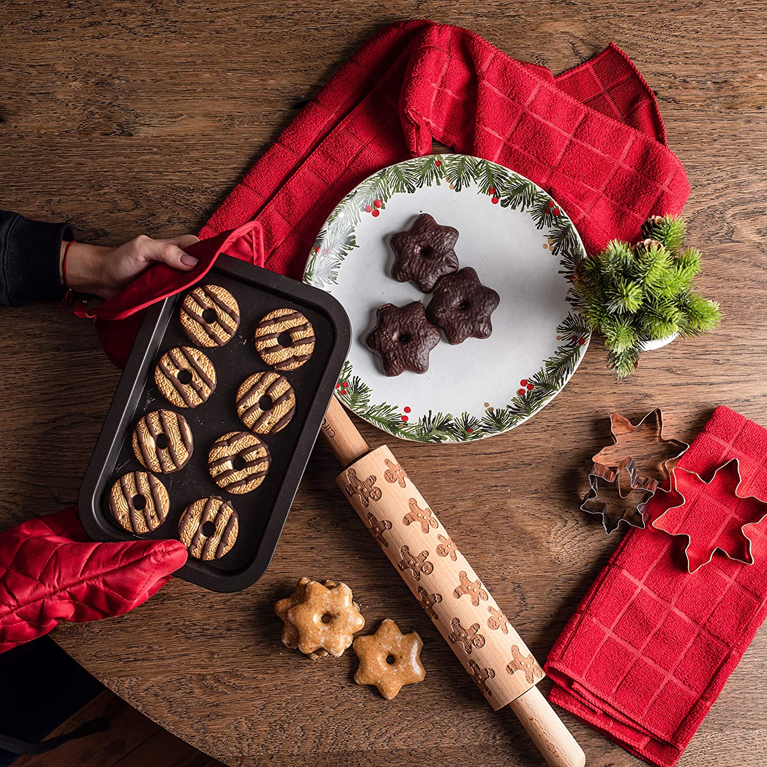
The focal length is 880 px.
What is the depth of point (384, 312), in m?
0.841
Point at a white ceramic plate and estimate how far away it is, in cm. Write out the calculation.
Location: (499, 260)
Opposite edges: (423, 159), (490, 435)
Size in the image = √((490 - 423)² + (435 - 159)²) = 284 px
True size ≈ 27.5 cm
Distance = focal length × true size / size in the image = 880 × 27.5 / 284 = 85.2 cm
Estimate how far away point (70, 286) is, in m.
0.853
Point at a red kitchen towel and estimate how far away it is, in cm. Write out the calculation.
Location: (469, 116)
Opposite edges: (246, 174), (660, 124)
Size in the image = √((660 - 246)² + (174 - 124)²) = 417 px
True size ≈ 41.1 cm
Distance = focal length × true size / size in the image = 880 × 41.1 / 417 = 86.7 cm
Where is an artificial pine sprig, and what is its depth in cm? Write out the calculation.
Location: (643, 292)
Opposite edges: (604, 344), (684, 225)
Size in the image = √((684 - 604)² + (344 - 225)²) = 143 px
True size ≈ 12.0 cm
Distance = focal length × true size / size in the image = 880 × 12.0 / 143 = 73.8 cm
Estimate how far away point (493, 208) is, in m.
0.856
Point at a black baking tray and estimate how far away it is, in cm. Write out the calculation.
Location: (222, 419)
Opposite edges: (176, 573), (286, 278)
Size in the image = √((286 - 176)² + (573 - 278)²) = 315 px
True size ≈ 27.4 cm
Distance = focal length × true size / size in the image = 880 × 27.4 / 315 = 76.5 cm
